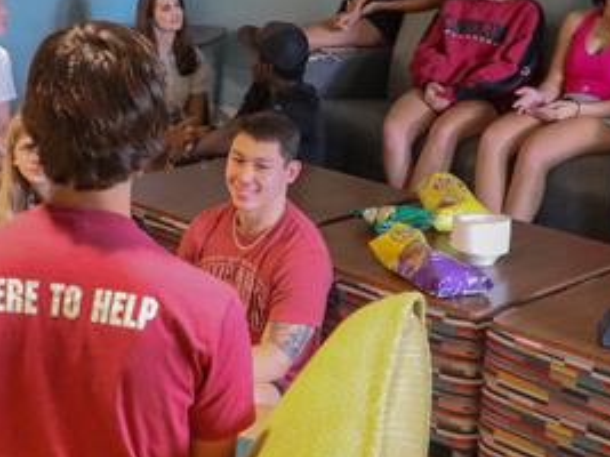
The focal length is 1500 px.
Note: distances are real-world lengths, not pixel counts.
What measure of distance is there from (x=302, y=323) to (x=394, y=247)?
54 cm

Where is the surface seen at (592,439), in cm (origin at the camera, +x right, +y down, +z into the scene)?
(56, 41, 292)

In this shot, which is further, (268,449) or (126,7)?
(126,7)

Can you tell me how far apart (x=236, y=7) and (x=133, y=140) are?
4.92m

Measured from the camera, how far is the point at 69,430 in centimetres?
161

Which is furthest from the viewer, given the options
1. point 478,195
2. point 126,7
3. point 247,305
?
point 126,7

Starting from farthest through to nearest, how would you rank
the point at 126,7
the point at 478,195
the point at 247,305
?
the point at 126,7 > the point at 478,195 > the point at 247,305

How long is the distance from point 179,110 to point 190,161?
33 cm

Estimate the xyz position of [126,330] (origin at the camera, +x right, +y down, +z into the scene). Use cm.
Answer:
(-18, 11, 156)

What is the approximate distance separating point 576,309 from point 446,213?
0.52 m

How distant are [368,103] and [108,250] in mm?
3676

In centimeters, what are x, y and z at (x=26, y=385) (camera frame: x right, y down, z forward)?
(-30, 17, 160)

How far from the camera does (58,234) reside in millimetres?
1586

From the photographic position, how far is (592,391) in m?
2.89

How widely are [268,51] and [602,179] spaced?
3.64 feet

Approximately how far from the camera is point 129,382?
5.16 ft

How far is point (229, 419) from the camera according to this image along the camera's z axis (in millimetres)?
1645

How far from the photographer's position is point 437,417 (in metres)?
3.23

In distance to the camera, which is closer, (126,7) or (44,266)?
(44,266)

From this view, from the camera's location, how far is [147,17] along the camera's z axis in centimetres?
556

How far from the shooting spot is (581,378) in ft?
9.54

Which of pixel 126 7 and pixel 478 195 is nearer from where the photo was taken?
pixel 478 195

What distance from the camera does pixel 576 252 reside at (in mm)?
3537
